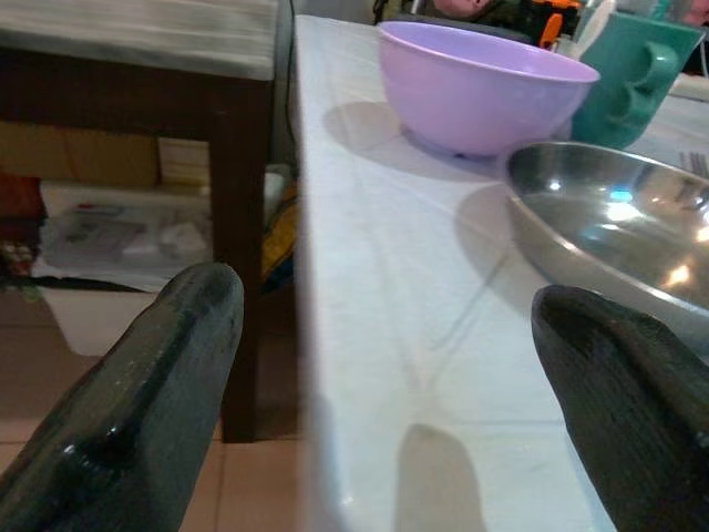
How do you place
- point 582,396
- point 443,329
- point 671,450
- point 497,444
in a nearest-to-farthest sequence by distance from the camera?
point 671,450 → point 582,396 → point 497,444 → point 443,329

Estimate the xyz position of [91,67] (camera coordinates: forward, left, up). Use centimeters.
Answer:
(39.9, 24.1, 17.7)

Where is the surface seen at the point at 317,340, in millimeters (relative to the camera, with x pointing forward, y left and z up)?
(161, 15, -27)

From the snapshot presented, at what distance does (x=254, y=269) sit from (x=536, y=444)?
505mm

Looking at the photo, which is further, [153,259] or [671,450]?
[153,259]

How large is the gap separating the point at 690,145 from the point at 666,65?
17.1 centimetres

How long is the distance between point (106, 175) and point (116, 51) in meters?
0.631

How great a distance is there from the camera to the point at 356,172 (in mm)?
264

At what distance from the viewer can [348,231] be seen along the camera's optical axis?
0.700 feet

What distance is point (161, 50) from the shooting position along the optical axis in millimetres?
394

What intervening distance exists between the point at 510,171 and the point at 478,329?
10.4 centimetres

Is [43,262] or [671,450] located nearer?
[671,450]

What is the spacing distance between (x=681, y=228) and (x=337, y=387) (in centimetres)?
21.4

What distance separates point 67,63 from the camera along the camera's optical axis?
39.6cm

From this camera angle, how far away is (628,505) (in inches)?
2.74

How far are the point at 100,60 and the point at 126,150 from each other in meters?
0.571

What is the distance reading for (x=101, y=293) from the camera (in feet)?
2.710

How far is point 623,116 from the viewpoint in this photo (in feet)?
1.035

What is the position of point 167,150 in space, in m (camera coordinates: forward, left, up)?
(0.946, 0.407, 0.242)

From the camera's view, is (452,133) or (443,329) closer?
(443,329)

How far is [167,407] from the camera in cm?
6.4

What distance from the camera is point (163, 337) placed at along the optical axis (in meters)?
0.068

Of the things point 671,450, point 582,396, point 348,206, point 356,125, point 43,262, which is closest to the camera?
point 671,450
